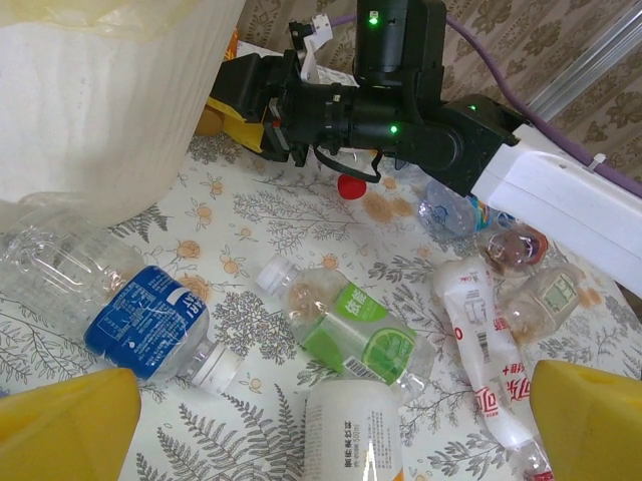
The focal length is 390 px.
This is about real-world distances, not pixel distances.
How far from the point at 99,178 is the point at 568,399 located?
0.912ft

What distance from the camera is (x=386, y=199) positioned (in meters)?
0.501

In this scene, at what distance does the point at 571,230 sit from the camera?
11.12 inches

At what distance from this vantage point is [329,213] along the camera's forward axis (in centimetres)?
43.9

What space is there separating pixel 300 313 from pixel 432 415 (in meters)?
0.165

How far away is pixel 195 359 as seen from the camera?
9.82 inches

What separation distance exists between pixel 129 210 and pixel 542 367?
1.031 feet

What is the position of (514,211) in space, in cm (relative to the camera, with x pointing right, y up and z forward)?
(14.6, 2.3, 30.0)

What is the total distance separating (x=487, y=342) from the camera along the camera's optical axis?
403 mm

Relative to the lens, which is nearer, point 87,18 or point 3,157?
point 87,18

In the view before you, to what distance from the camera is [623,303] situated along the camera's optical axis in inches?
25.32

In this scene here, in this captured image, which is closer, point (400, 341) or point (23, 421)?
point (23, 421)

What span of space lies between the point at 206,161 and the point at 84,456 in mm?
354

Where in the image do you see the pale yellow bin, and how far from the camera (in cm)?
(100, 110), 20.6 cm

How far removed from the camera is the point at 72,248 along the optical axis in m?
0.238

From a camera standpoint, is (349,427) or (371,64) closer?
(349,427)

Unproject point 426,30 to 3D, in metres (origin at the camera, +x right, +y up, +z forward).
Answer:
(0.077, 0.158, 0.291)

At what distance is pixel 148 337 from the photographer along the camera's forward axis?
0.230 meters
